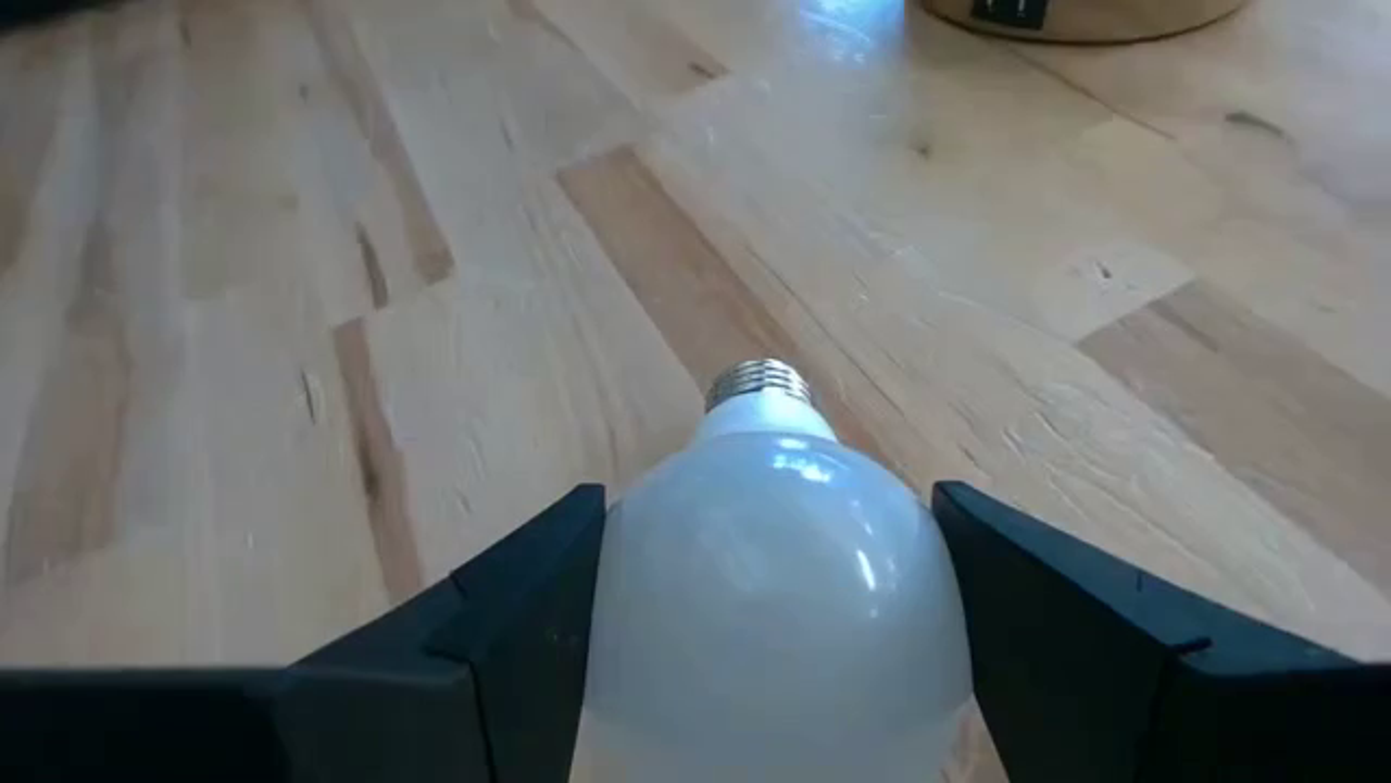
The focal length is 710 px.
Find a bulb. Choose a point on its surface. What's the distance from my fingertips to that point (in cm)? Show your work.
Where the fingertips would meet: pixel (777, 513), depth ≈ 10.9 cm
Bulb: pixel (779, 660), depth ≈ 8.3 cm
Forward = object depth − fingertip depth = 8.3 − 10.9 = -2.6 cm
Right of the fingertips ≈ -0.2 cm
Down from the fingertips ≈ 1.3 cm
Straight-line distance = √(forward² + right² + down²) = √((-2.6)² + (-0.2)² + 1.3²) = 2.9 cm
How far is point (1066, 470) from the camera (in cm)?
15.6
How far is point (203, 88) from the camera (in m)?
0.34
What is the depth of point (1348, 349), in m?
0.17
